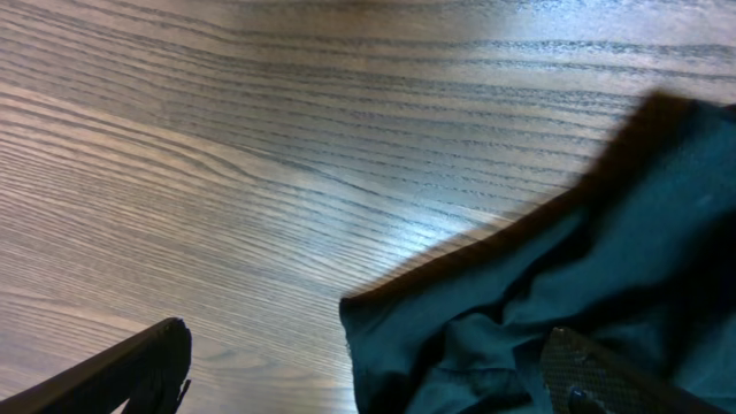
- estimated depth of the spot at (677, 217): 14.6 cm
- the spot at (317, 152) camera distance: 16.8 cm
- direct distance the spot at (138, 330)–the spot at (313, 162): 20.6 cm
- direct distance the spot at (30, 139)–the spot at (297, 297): 16.2 cm
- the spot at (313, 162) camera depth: 17.1 cm
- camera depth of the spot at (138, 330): 27.0 cm
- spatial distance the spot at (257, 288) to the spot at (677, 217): 20.9 cm
